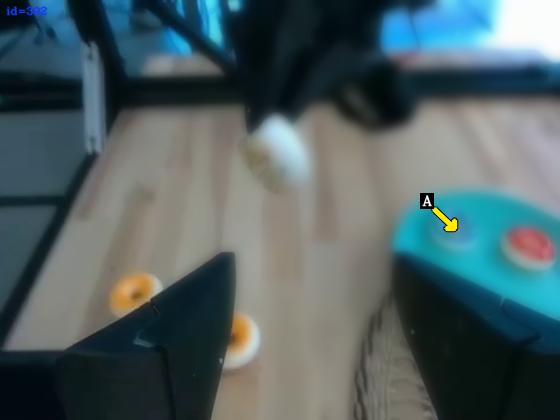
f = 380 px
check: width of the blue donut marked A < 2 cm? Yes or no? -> no
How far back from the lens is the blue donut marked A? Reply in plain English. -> It's about 38.8 cm away.
